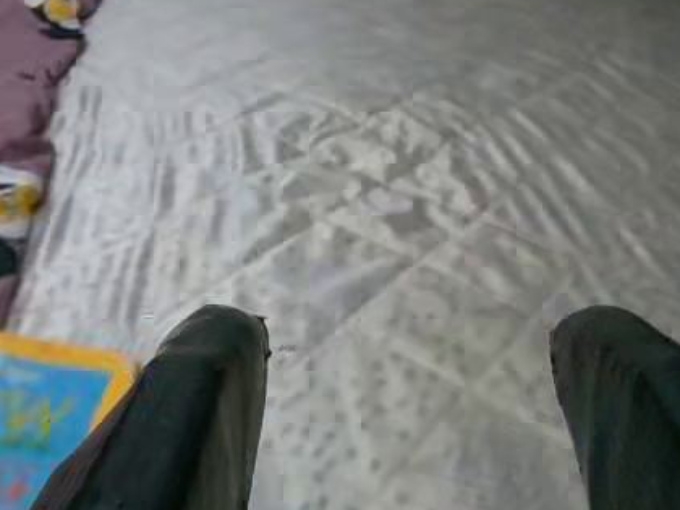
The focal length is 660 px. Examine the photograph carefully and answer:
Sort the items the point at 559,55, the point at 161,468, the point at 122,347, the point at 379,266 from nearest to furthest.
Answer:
the point at 161,468 → the point at 122,347 → the point at 379,266 → the point at 559,55

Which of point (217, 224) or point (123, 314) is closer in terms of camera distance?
point (123, 314)

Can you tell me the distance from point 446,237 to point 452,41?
0.521 meters

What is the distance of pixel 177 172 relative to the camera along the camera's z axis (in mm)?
604

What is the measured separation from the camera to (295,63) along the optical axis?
2.767 ft

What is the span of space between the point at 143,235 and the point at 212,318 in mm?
451

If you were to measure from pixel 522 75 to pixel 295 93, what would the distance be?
0.318 metres

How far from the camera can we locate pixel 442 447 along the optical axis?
369 millimetres

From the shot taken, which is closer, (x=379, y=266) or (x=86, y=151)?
(x=379, y=266)

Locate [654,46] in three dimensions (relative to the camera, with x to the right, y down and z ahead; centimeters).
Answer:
(49.7, -32.8, 104.1)

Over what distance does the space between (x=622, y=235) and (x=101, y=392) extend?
438 millimetres

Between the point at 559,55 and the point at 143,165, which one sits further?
the point at 559,55

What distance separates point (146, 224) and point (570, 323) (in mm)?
473

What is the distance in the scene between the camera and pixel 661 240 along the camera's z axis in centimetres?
56.7

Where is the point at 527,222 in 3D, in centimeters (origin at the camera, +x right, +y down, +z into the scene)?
(16.4, -2.8, 57.5)

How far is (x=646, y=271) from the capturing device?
0.527 m

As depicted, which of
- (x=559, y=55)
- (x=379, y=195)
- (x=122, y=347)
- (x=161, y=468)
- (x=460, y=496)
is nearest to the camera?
(x=161, y=468)

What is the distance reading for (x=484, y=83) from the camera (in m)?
0.841

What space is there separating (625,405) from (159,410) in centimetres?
5.3

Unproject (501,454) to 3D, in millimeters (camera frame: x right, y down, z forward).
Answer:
(92, 113, 368)

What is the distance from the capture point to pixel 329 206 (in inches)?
22.52

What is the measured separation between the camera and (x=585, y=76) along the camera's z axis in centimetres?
89.8

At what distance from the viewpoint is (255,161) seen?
631 mm
